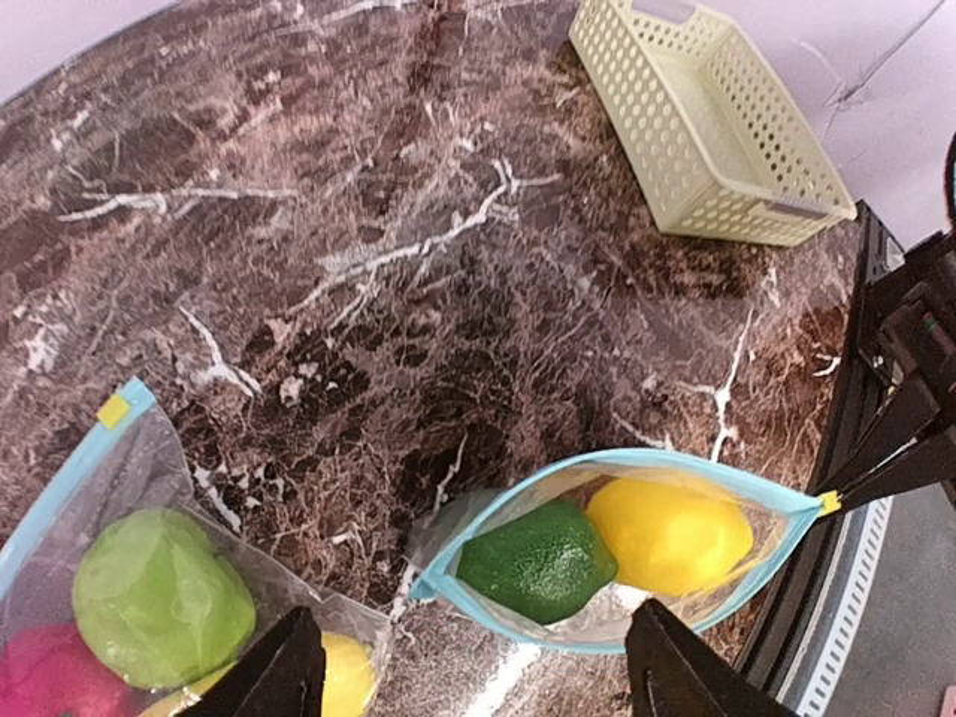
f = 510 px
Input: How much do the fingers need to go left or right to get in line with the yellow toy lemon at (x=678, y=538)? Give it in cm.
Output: Right: 9.1 centimetres
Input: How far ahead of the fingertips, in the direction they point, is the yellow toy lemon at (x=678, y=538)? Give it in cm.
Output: Around 9.2 centimetres
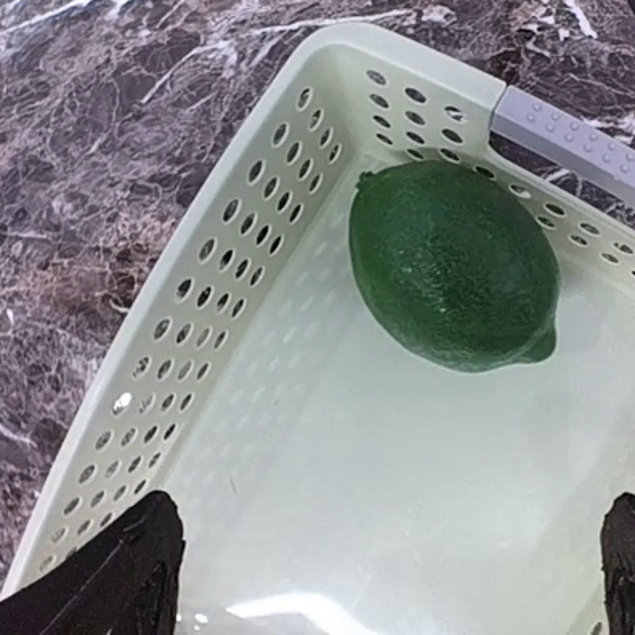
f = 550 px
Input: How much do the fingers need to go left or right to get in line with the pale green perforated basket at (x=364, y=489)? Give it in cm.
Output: Left: 1.2 centimetres
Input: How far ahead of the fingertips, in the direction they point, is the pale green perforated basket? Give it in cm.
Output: Around 8.9 centimetres
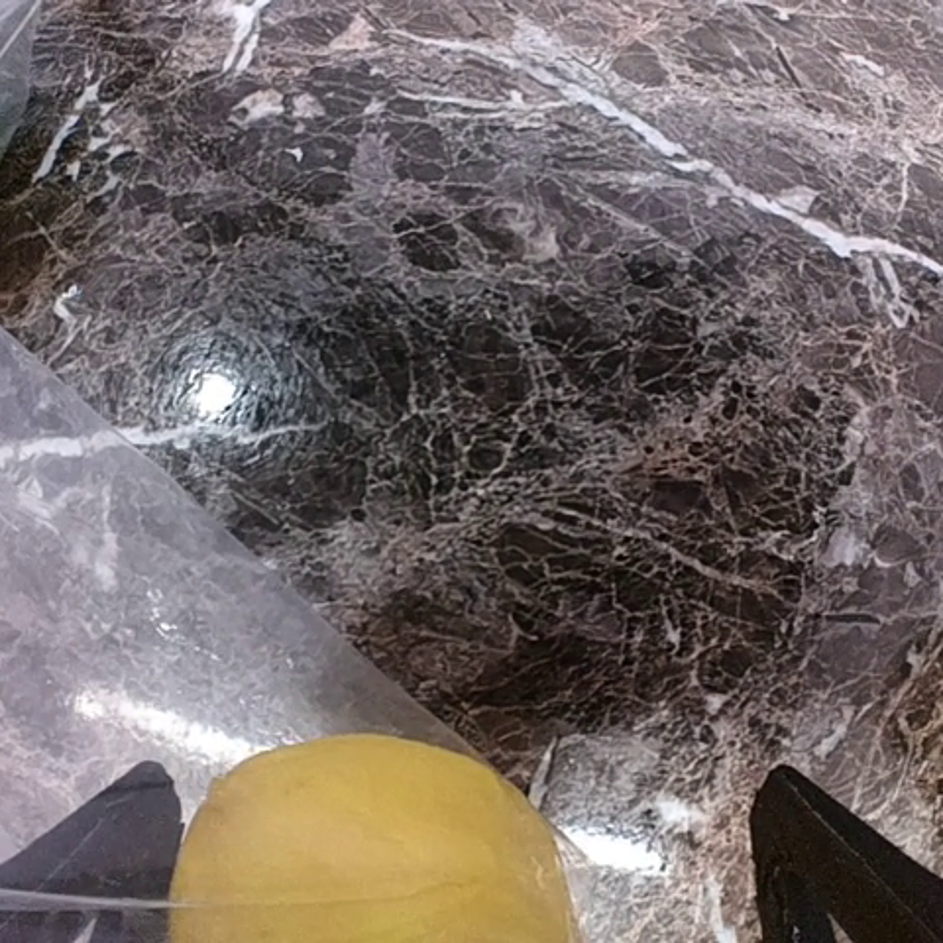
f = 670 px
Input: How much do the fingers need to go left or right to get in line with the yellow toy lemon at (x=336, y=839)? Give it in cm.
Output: Left: 1.8 centimetres
